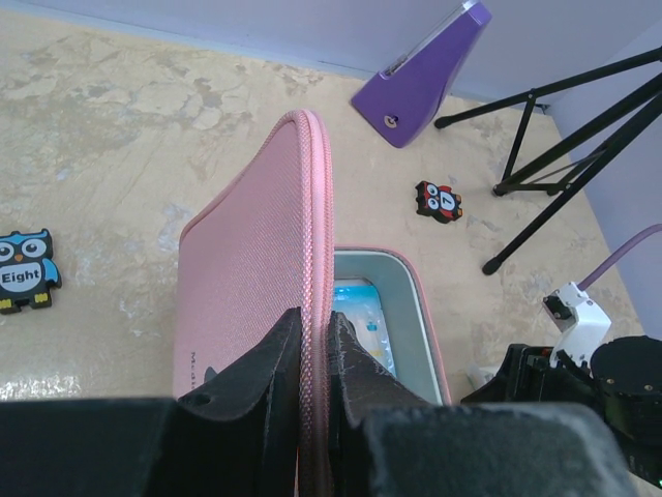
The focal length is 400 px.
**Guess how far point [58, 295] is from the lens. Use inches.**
14.2in.

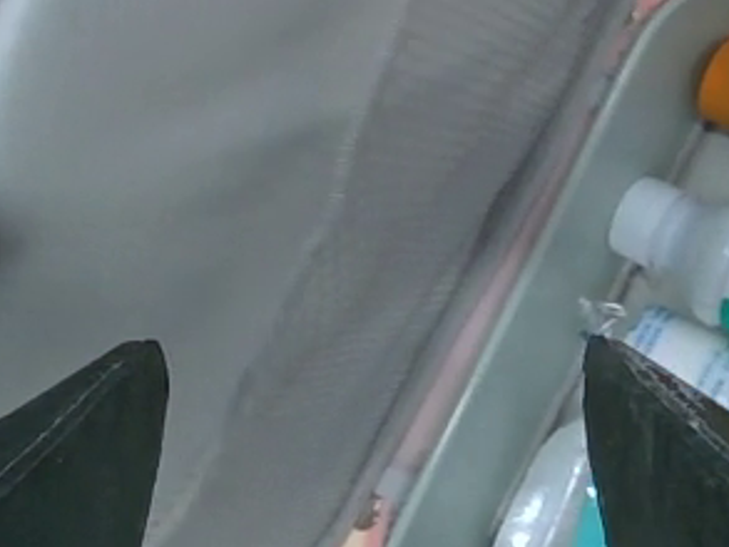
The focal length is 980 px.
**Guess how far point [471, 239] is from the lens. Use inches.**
11.2in.

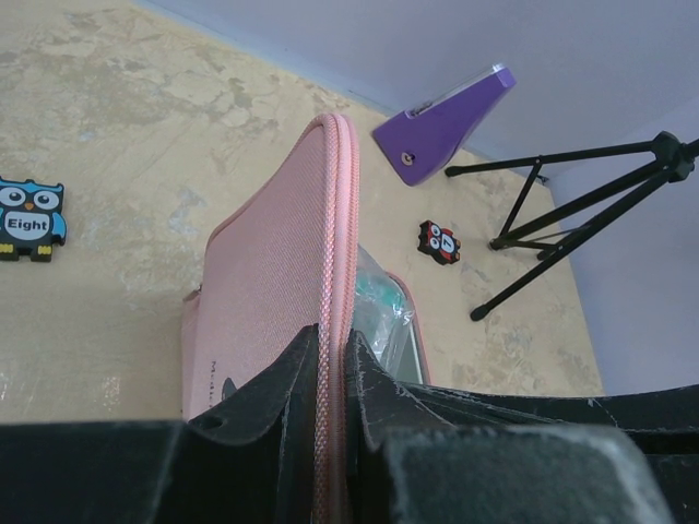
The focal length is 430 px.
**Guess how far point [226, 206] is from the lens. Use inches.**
18.8in.

